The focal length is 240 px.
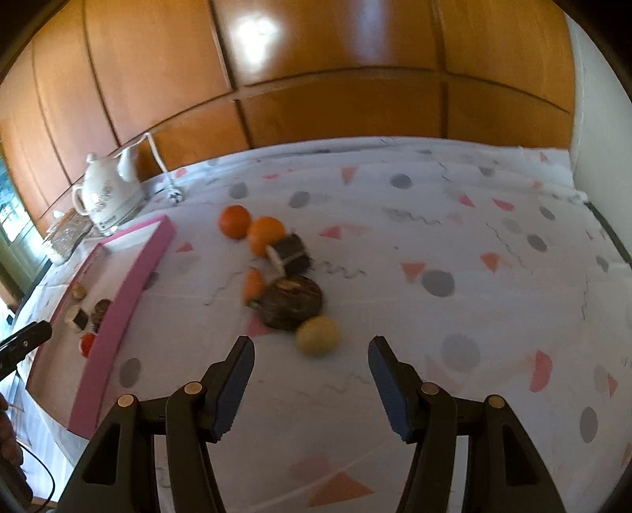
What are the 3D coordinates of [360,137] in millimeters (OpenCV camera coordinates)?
(90, -248, 382)

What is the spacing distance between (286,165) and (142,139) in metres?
0.389

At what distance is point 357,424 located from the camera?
120 mm

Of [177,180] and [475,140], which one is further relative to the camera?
[177,180]

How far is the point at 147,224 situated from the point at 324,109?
356 mm

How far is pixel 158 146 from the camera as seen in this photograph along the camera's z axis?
434mm

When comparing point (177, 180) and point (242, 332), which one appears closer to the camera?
point (242, 332)

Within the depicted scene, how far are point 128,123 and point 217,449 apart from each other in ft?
2.203

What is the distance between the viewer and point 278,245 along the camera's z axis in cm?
19.9

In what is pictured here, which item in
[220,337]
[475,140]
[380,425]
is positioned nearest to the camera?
[380,425]

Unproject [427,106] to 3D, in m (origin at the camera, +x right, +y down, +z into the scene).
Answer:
(0.211, -0.306, 0.324)

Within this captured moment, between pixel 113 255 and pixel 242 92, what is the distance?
37.7 centimetres

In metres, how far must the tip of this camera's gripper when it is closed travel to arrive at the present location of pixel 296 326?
0.037

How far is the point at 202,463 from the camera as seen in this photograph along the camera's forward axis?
1.63 inches

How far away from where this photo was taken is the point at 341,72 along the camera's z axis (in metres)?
0.308

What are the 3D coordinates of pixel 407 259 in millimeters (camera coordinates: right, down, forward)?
(86, -15, 204)

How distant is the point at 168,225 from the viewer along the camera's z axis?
0.944 feet

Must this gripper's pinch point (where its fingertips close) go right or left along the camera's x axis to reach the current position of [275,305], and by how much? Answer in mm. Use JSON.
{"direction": "left", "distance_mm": 25}

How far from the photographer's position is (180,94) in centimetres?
34.4

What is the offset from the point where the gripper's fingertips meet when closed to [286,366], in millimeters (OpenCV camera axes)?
(-17, 25, 26)

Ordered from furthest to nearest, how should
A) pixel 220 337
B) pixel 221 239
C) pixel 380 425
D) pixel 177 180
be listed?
pixel 177 180
pixel 221 239
pixel 220 337
pixel 380 425

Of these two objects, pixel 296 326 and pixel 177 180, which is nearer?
pixel 296 326

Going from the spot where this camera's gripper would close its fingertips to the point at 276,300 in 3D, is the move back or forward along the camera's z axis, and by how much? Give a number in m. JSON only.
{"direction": "forward", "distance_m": 0.040}

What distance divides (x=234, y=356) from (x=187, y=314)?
137 mm

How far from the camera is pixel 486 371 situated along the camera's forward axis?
121 millimetres

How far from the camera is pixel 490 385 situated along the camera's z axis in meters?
0.113

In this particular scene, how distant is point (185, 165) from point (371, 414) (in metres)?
0.585
